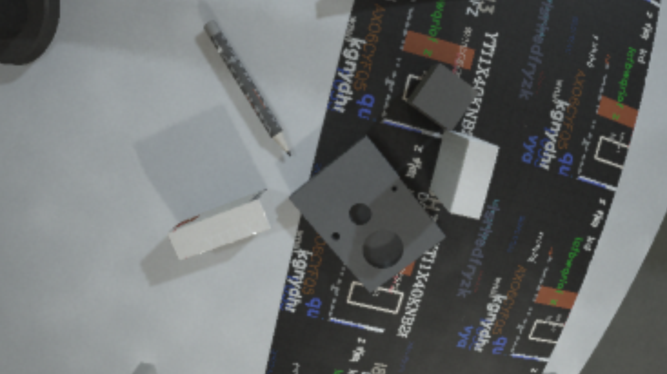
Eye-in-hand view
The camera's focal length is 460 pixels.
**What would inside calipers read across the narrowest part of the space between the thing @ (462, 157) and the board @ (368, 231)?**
0.5 inches

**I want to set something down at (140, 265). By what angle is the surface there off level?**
0°

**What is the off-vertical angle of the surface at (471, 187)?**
90°

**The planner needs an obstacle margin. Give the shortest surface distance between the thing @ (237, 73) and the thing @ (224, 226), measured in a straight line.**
1.3 inches

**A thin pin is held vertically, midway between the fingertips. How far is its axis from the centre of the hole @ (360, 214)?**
1.0 inches

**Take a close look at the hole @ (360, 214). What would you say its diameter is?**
0.7 inches

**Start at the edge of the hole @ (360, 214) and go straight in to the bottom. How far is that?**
0.5 inches

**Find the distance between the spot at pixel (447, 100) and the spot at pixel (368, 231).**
4.6 inches

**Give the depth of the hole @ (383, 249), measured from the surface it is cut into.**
0.4 inches

